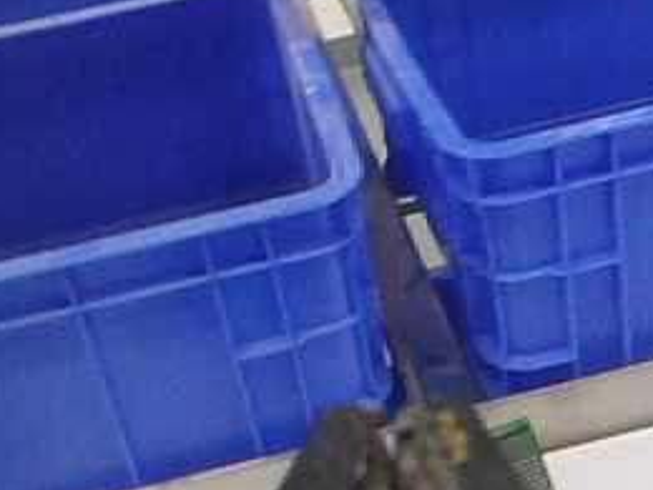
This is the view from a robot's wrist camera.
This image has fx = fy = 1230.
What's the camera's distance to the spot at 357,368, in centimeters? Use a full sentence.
Looking through the camera, the spot at 357,368 is about 62.9 centimeters away.
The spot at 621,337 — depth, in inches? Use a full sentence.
From the viewpoint of this photo, the spot at 621,337 is 25.3 inches away.
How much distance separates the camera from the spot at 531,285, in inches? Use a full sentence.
In this image, the depth of the spot at 531,285 is roughly 24.3 inches.
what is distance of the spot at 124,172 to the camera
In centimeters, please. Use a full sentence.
The spot at 124,172 has a depth from the camera of 87.3 centimeters.
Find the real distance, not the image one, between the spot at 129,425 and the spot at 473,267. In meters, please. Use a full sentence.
Going straight from the spot at 129,425 to the spot at 473,267 covers 0.191 meters.
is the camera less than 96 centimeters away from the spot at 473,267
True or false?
True.
